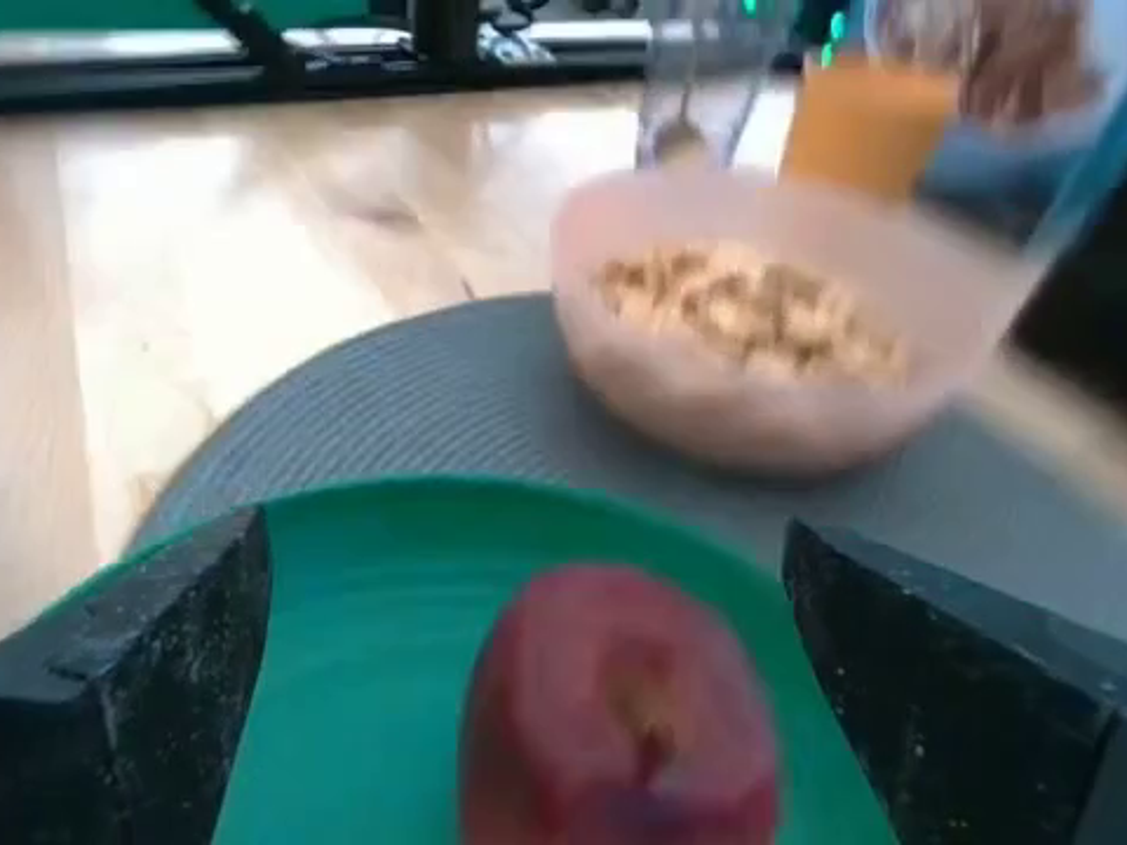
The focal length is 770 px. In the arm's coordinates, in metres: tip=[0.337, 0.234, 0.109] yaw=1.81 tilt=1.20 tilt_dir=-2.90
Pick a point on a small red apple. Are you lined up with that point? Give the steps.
Small red apple: pixel (623, 695)
Going straight down, the gripper lands at: (551, 680)
Error right in the picture ≈ 0.013 m
Error up in the picture ≈ -0.003 m
Picture right, in the arm's axes = (cos(yaw), sin(yaw)) = (cos(1.81), sin(1.81)) = (-0.237, 0.972)
Picture up, in the arm's axes = (-sin(yaw), cos(yaw)) = (-0.972, -0.237)
Move = error right * picture right + error up * picture up = 0.013 * (-0.237, 0.972) + (-0.003) * (-0.972, -0.237) = (0.000, 0.013) m
New position = tip + move = (0.337, 0.234) + (0.000, 0.013) = (0.337, 0.247) m
Distance to move = sqrt(0.000^2 + 0.013^2) = 0.013 m
Lined up (within 0.02 m)? 0.013 < 0.02, so yes
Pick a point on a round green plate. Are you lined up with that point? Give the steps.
Round green plate: pixel (358, 564)
Going straight down, the gripper lands at: (551, 680)
Error right in the picture ≈ -0.050 m
Error up in the picture ≈ 0.070 m
Picture right, in the arm's axes = (cos(yaw), sin(yaw)) = (cos(1.81), sin(1.81)) = (-0.237, 0.972)
Picture up, in the arm's axes = (-sin(yaw), cos(yaw)) = (-0.972, -0.237)
Move = error right * picture right + error up * picture up = -0.050 * (-0.237, 0.972) + 0.070 * (-0.972, -0.237) = (-0.056, -0.065) m
New position = tip + move = (0.337, 0.234) + (-0.056, -0.065) = (0.281, 0.169) m
Distance to move = sqrt((-0.056)^2 + (-0.065)^2) = 0.086 m
Lined up (within 0.02 m)? 0.086 >= 0.02, so no
